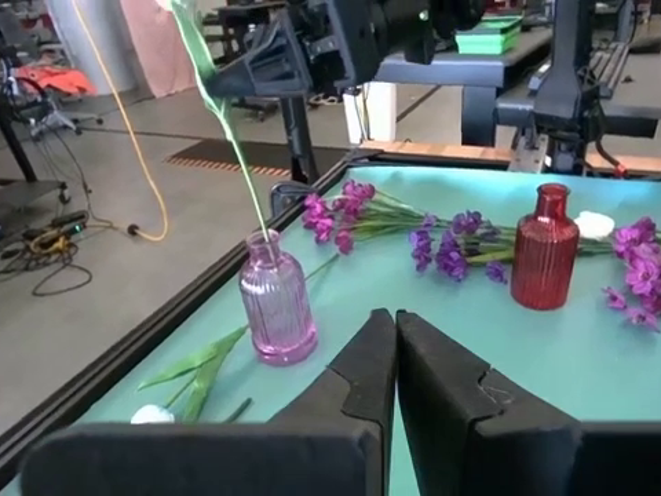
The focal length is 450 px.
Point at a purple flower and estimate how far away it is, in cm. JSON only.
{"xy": [496, 270], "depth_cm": 50.9}
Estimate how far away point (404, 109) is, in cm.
371.2
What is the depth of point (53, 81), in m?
3.872
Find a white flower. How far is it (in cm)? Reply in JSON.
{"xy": [594, 222], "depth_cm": 55.0}
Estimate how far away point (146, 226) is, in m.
2.614
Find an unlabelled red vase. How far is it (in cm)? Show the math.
Position in the image: (548, 234)
Edges: (537, 309), (555, 184)
Span in the image = sqrt((555 - 537)^2 + (309 - 184)^2) = 126 px
Physical span ≈ 13.1 cm
Depth = focal length * physical span / span in the image = 450 * 13.1 / 126 = 46.8 cm
